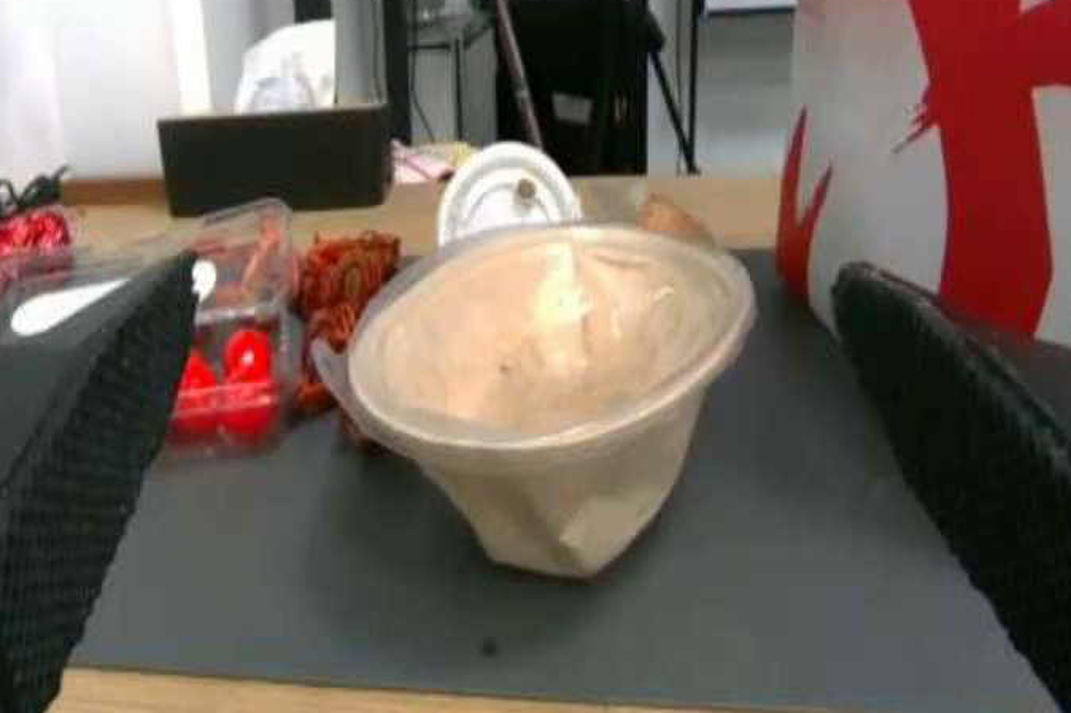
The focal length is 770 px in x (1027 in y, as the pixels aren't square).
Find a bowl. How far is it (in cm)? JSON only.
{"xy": [549, 378], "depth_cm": 36.6}
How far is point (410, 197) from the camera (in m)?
0.821
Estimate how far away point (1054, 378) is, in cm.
8.6
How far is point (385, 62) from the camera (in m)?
1.501
